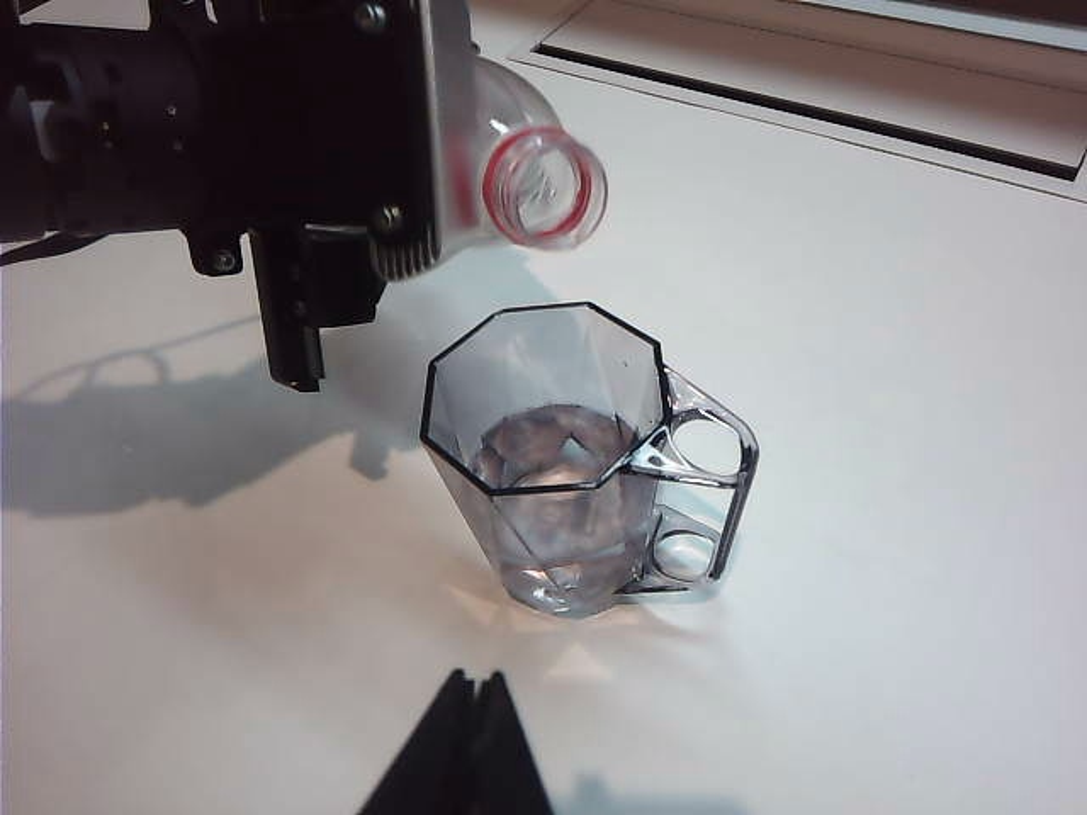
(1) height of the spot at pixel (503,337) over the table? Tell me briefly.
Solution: Its height is 3.8 inches.
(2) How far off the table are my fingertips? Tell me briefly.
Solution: I'd estimate 7.5 inches.
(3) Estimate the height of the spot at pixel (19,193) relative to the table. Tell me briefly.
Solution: It's 7.1 inches up.
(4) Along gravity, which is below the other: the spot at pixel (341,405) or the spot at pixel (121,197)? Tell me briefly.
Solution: It's the spot at pixel (341,405).
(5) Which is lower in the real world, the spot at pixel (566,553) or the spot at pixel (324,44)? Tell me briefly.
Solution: It's the spot at pixel (566,553).
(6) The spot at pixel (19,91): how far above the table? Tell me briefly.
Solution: It's 7.9 inches up.
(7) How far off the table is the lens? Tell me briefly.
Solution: The camera is at 11.3 inches.
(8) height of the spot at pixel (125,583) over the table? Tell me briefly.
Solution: Its height is 0.0 inches.
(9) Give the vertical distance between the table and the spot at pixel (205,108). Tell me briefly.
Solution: It's 7.1 inches up.
